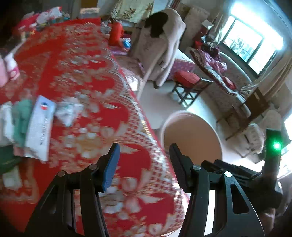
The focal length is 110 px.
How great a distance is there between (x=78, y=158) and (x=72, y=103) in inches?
4.01

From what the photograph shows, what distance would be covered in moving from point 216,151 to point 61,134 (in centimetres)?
47.0

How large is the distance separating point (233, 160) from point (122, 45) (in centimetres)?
219.2

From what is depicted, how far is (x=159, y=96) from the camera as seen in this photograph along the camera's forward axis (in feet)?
4.766

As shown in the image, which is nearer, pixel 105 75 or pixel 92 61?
pixel 105 75

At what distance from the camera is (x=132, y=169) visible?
7.08 inches

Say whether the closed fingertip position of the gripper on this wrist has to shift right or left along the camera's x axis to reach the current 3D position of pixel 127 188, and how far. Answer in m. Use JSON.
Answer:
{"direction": "left", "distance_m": 0.028}

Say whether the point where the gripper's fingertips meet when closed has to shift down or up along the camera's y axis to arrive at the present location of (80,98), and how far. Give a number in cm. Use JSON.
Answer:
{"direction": "up", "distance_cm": 8.4}

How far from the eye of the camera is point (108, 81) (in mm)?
279

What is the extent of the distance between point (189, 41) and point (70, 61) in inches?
129.40

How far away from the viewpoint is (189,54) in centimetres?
208.5

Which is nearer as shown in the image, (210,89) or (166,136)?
(166,136)

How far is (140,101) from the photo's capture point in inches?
51.13

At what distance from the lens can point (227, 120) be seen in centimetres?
170.5

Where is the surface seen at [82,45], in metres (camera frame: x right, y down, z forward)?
(-0.275, -0.329, 0.368)

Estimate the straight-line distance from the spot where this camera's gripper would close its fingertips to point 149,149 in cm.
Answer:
8.2

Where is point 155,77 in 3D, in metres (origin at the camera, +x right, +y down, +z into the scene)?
(0.083, -0.320, 0.821)

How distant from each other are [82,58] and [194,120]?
0.472 meters

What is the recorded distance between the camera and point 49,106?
167 mm

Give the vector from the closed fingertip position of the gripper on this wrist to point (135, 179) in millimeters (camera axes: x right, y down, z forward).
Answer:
(-16, 68, 40)

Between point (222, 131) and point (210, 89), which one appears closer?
point (222, 131)

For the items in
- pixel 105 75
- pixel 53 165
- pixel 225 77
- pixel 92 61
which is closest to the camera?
pixel 53 165

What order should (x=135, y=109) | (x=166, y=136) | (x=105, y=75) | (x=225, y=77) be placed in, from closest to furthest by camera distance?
(x=135, y=109) < (x=105, y=75) < (x=166, y=136) < (x=225, y=77)

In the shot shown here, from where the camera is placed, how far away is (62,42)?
36.1cm

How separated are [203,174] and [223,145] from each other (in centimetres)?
173.8

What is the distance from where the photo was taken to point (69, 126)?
7.23 inches

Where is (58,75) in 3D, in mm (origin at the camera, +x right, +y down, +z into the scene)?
(-254, -132, 243)
